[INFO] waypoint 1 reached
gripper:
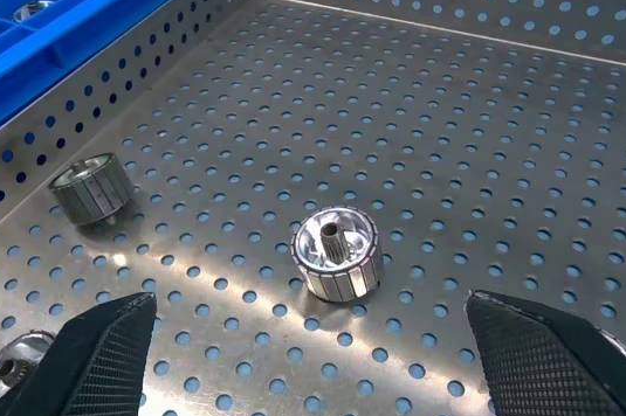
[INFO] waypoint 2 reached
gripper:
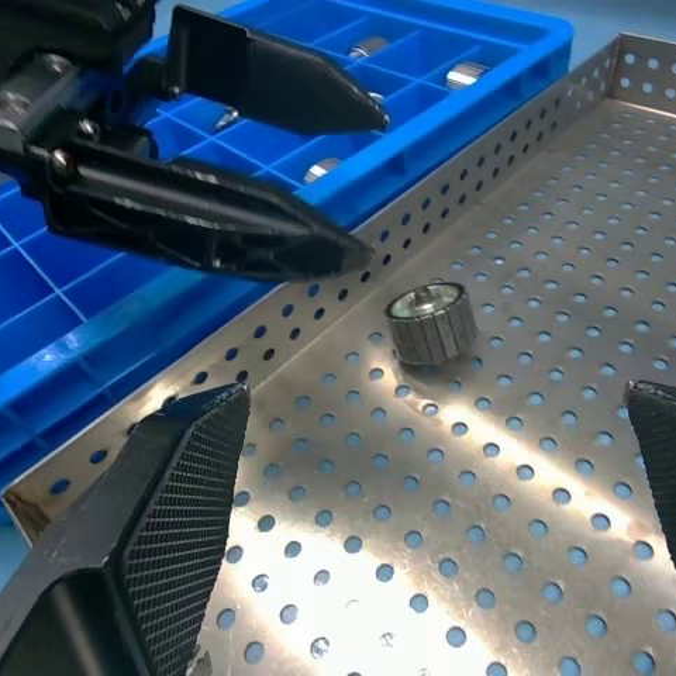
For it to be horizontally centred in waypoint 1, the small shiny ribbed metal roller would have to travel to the right.
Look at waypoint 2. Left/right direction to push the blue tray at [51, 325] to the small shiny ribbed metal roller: right.
